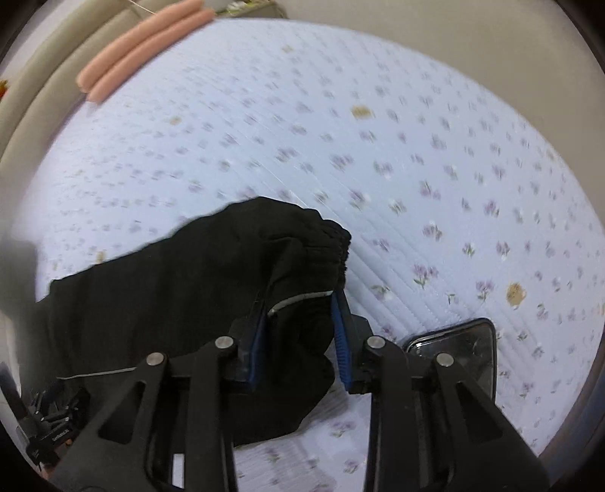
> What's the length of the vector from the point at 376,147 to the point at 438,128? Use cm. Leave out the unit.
9.0
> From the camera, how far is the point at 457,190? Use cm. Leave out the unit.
17.9
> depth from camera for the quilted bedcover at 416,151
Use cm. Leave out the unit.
19.9
